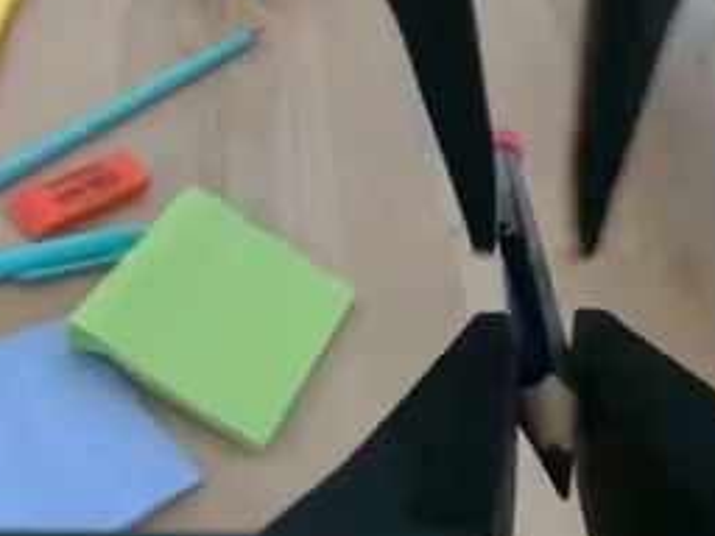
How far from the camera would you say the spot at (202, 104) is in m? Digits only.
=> 0.401
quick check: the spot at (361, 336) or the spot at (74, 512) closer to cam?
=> spot at (74, 512)
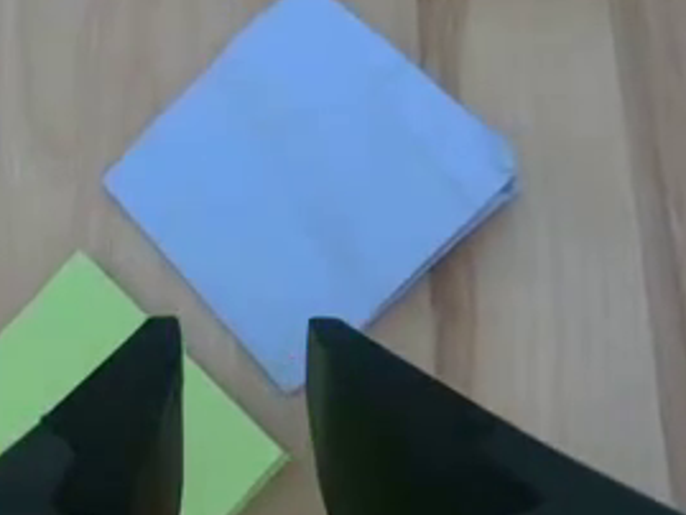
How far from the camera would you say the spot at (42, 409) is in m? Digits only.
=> 0.191
